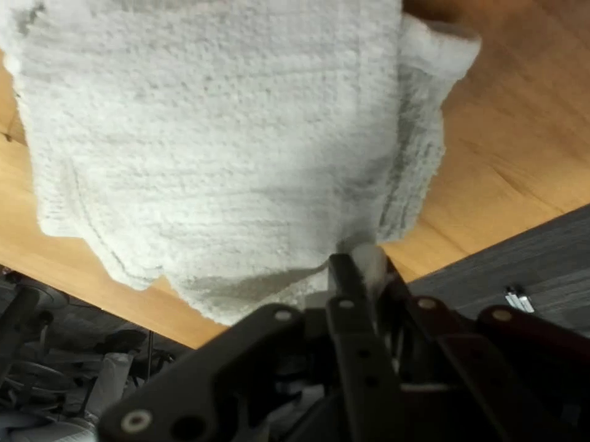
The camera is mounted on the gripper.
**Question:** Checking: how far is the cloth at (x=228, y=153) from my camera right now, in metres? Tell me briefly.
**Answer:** Close to 0.150 m.

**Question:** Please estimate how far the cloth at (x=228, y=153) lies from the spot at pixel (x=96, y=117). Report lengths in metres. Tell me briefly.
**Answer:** roughly 0.044 m

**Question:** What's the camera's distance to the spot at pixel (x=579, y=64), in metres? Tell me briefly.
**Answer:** About 0.169 m.

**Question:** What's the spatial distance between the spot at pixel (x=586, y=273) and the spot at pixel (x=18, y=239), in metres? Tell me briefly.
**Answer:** That's roughly 1.799 m.

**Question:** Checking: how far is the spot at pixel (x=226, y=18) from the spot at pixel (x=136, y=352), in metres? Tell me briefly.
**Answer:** Close to 2.887 m.

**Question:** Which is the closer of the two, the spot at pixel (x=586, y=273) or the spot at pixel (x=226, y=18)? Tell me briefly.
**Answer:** the spot at pixel (x=226, y=18)

